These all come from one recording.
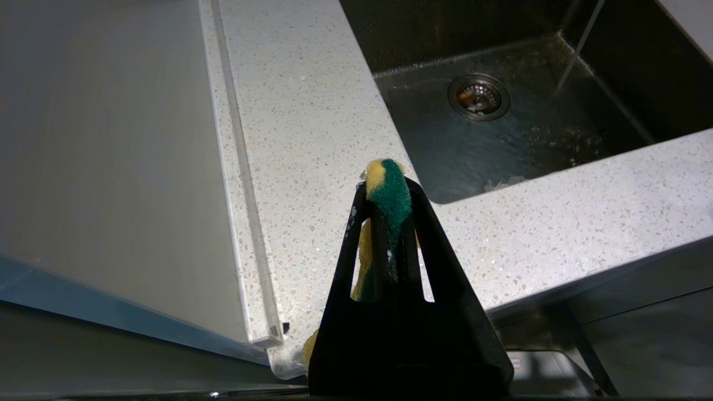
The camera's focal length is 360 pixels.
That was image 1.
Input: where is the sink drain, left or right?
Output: Right.
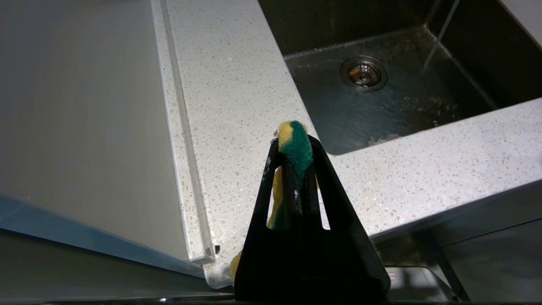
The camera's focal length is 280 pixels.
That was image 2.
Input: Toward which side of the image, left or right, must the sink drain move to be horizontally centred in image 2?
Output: Left.
